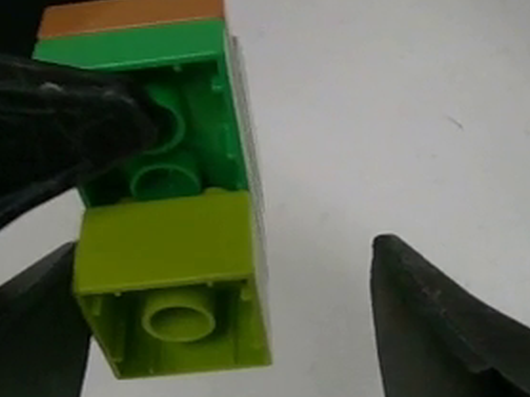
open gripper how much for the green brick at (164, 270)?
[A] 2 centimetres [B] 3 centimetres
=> [B] 3 centimetres
